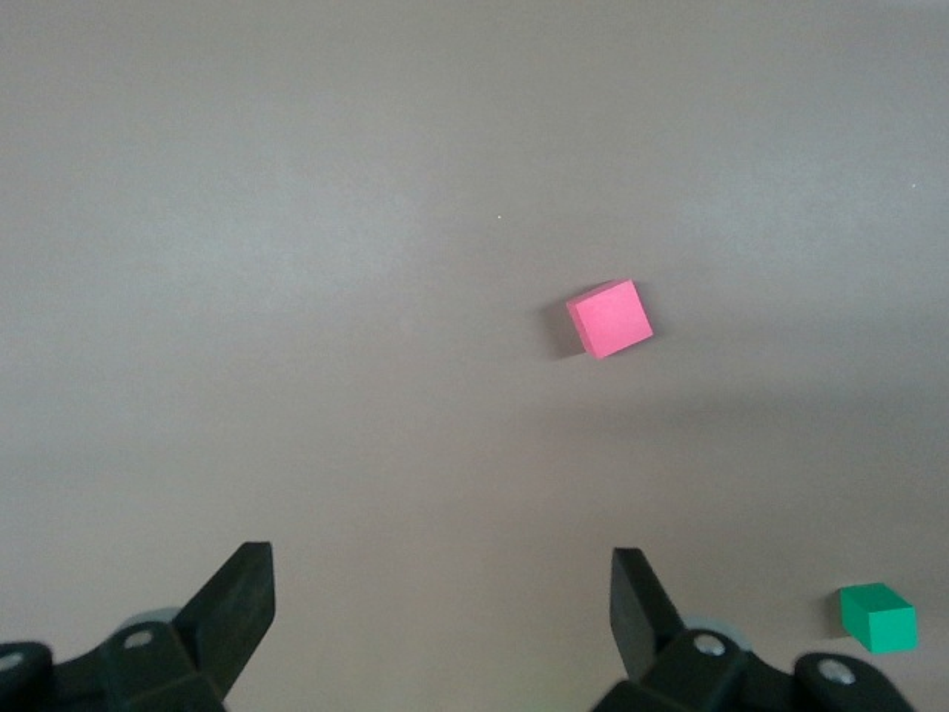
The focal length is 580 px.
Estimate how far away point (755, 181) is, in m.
0.59
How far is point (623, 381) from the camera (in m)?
0.63
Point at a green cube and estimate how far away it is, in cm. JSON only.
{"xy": [878, 616], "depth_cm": 61.2}
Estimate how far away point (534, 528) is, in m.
0.65
